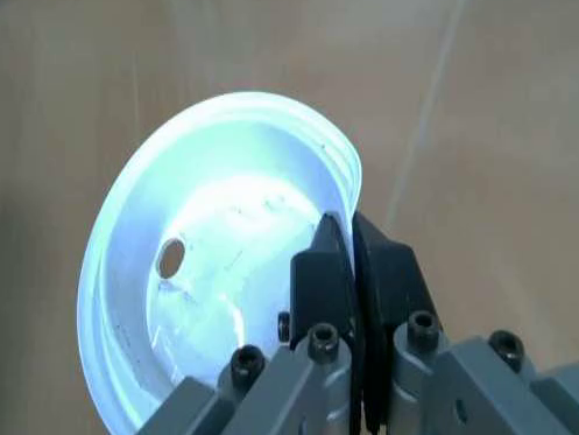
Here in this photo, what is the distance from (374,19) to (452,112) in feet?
0.551

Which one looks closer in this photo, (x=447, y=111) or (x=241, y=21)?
(x=447, y=111)

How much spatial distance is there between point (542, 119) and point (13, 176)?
60.0cm

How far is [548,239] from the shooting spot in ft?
1.038

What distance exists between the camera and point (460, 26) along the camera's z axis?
18.80 inches

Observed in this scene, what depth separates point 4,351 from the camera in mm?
346

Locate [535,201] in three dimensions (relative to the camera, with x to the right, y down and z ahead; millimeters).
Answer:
(226, -11, 337)

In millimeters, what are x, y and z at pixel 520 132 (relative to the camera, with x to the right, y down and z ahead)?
(237, -65, 379)

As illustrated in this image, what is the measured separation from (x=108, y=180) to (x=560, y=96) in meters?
0.501

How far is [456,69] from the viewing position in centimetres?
44.0

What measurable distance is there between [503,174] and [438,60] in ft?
0.489

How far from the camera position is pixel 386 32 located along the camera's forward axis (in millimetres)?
494

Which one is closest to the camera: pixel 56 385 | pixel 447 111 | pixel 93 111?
pixel 56 385

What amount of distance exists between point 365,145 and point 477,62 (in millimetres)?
166

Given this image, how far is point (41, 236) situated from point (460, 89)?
47.5cm

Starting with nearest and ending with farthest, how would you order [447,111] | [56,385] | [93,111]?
1. [56,385]
2. [447,111]
3. [93,111]

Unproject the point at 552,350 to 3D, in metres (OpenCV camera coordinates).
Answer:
(0.199, 0.075, 0.273)

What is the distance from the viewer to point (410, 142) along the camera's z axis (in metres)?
0.395

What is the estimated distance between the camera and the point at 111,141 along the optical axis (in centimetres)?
46.9

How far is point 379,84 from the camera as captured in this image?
1.466 ft

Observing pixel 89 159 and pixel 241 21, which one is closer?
pixel 89 159

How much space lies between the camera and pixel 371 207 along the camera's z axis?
36.1cm

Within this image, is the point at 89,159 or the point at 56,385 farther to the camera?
the point at 89,159
